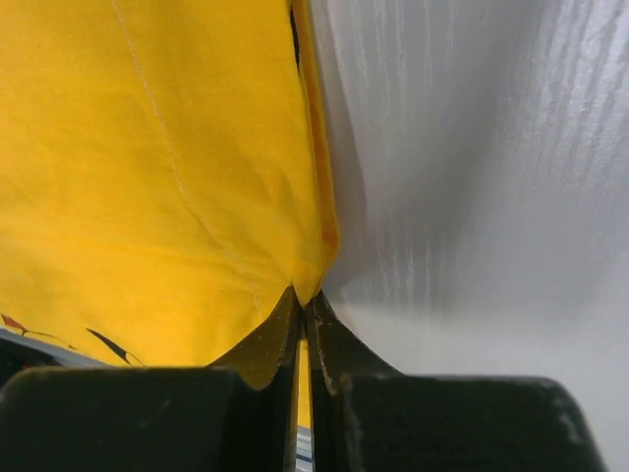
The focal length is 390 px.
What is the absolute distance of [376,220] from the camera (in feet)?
0.356

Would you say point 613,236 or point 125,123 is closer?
point 613,236

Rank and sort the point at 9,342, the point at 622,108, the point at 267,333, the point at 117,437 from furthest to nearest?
1. the point at 9,342
2. the point at 267,333
3. the point at 622,108
4. the point at 117,437

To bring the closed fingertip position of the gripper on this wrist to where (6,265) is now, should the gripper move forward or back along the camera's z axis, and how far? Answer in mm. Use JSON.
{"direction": "forward", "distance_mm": 91}

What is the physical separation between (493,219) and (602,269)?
0.099ft

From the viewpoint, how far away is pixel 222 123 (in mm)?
103

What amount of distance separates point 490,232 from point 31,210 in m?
0.187

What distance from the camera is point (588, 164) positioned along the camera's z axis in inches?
3.04

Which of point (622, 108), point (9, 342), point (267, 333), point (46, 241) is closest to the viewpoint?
point (622, 108)

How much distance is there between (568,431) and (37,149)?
0.549 feet

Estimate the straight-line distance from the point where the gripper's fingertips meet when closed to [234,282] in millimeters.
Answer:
31

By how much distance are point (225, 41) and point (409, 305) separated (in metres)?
0.097

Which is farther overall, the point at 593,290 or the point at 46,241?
the point at 46,241

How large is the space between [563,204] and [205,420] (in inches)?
3.43

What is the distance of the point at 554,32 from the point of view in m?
0.063

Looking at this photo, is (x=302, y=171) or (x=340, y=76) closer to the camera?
(x=340, y=76)

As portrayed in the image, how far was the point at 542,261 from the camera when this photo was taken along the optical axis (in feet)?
0.325

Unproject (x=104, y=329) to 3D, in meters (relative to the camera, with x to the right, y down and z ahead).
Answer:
(-0.146, 0.063, 0.267)

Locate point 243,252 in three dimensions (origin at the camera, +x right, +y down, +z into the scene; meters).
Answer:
(-0.026, 0.005, 0.141)

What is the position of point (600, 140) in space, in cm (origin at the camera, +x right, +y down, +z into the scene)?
(5.5, -1.9, 7.3)

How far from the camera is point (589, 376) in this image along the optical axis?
5.06 inches

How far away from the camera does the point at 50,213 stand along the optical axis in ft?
0.550

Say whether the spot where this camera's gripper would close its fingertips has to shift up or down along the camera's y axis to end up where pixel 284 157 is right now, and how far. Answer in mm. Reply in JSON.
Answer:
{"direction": "up", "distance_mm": 42}

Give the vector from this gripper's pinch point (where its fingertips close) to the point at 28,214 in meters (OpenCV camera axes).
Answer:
(-0.128, -0.031, 0.026)

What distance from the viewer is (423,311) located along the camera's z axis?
0.435 feet

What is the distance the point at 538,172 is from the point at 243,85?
70 millimetres

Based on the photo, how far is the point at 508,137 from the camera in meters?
0.078
